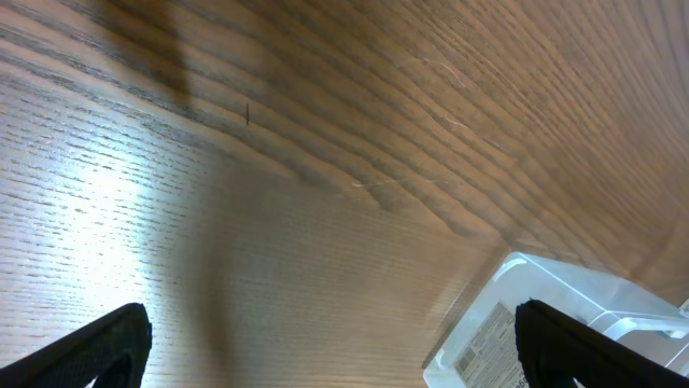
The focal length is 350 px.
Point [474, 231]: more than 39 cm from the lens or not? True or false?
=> false
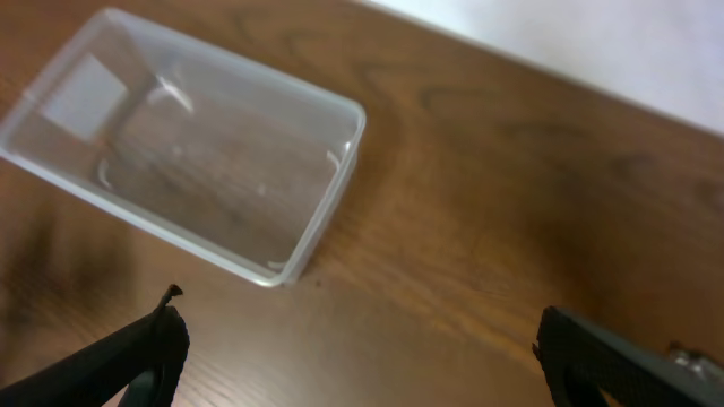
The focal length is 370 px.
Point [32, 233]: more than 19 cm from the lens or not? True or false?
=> true
